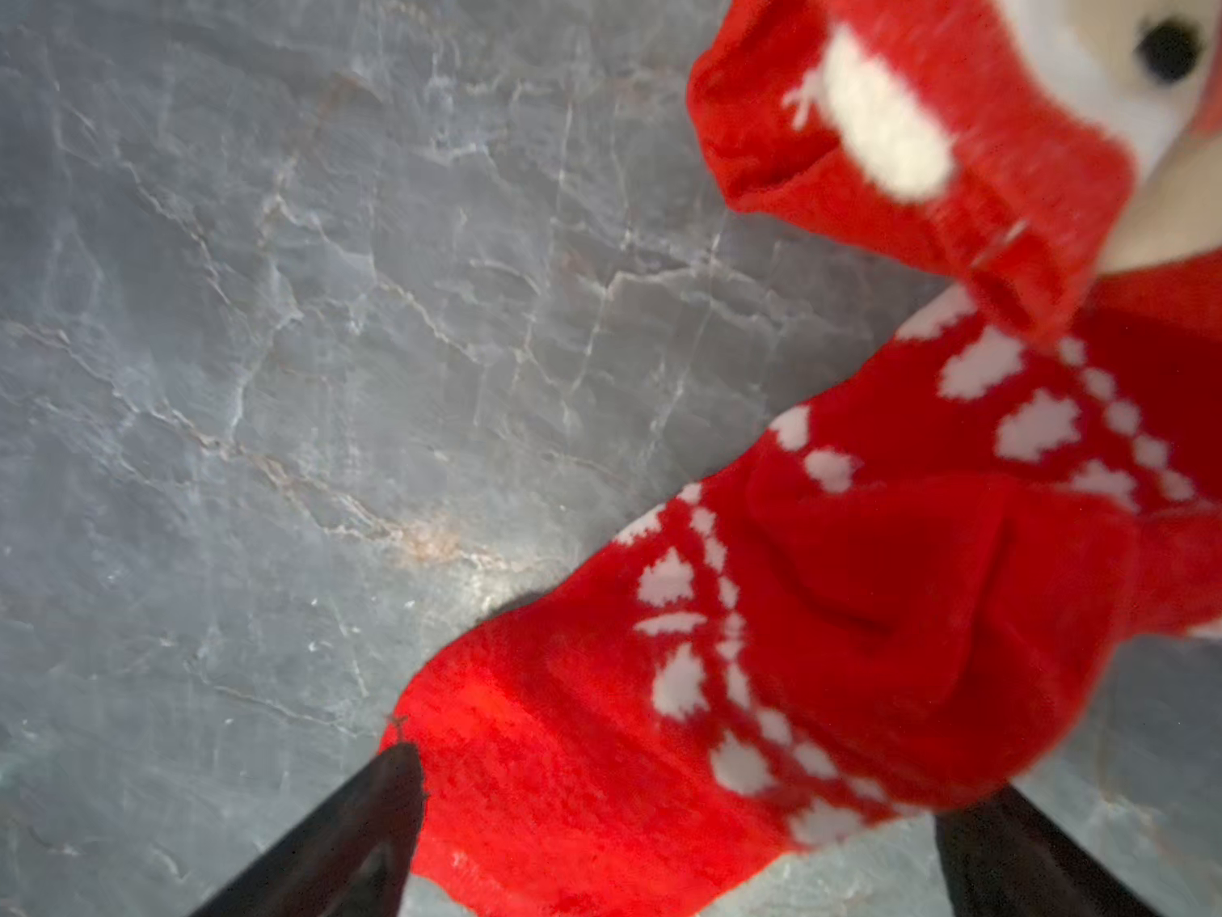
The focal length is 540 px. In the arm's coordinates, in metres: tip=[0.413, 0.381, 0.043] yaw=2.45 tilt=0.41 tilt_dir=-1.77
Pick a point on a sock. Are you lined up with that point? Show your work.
Sock: at (744, 661)
Spot straight below the gripper: (683, 748)
Error right in the image: about 0.012 m
Error up in the image: about 0.017 m
Image right, in the arm's axes = (cos(yaw), sin(yaw)) = (cos(2.45), sin(2.45)) = (-0.770, 0.638)
Image up, in the arm's axes = (-sin(yaw), cos(yaw)) = (-0.638, -0.770)
Move = error right * image right + error up * image up = 0.012 * (-0.770, 0.638) + 0.017 * (-0.638, -0.770) = (-0.020, -0.005) m
New position = tip + move = (0.413, 0.381) + (-0.020, -0.005) = (0.393, 0.376) m
Length of the move = sqrt((-0.020)^2 + (-0.005)^2) = 0.021 m
Lined up (within 0.02 m)? 0.021 >= 0.02, so no
